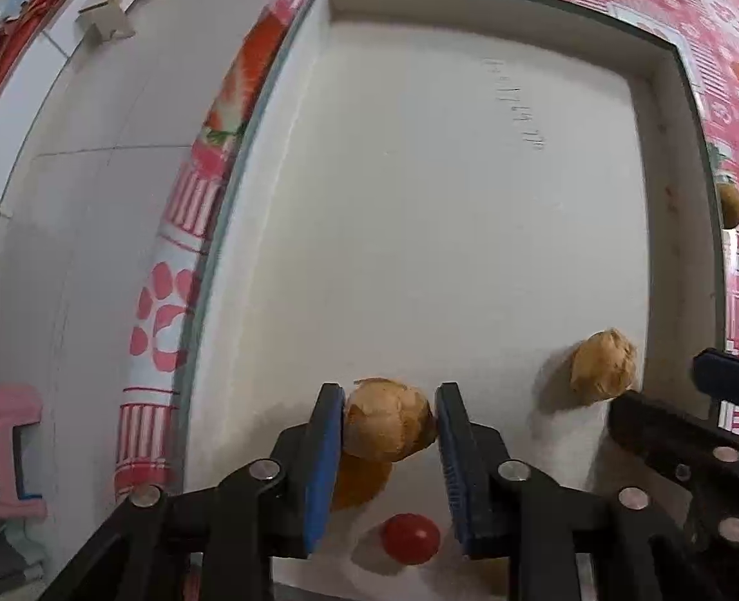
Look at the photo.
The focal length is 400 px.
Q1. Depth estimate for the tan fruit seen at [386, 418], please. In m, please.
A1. The tan fruit seen at [386, 418] lies at roughly 0.11 m from the camera.

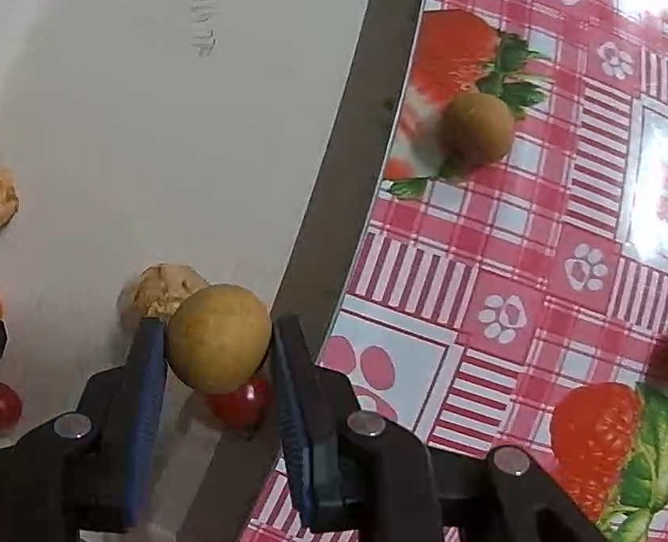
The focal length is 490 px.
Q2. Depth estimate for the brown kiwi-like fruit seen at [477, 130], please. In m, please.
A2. The brown kiwi-like fruit seen at [477, 130] lies at roughly 0.17 m from the camera.

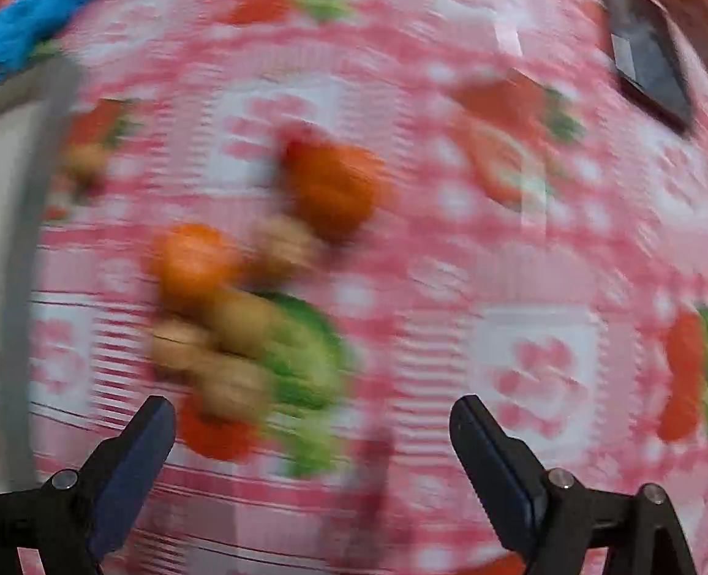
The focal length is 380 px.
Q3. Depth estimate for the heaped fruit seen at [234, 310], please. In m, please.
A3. The heaped fruit seen at [234, 310] lies at roughly 0.14 m from the camera.

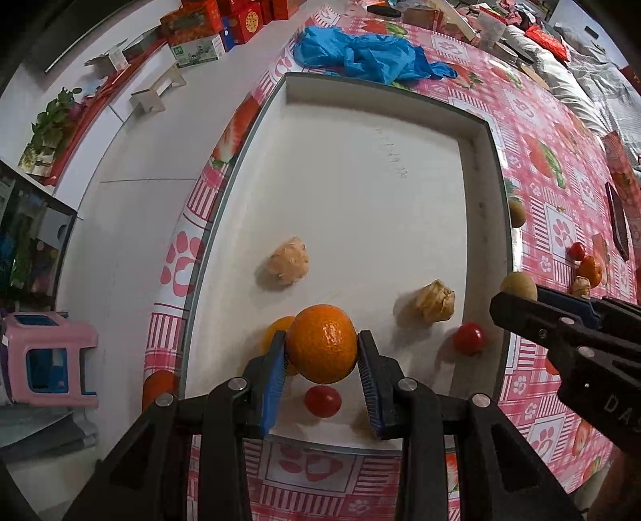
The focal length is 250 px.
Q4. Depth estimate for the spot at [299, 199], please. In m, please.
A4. The spot at [299, 199] lies at roughly 0.19 m from the camera.

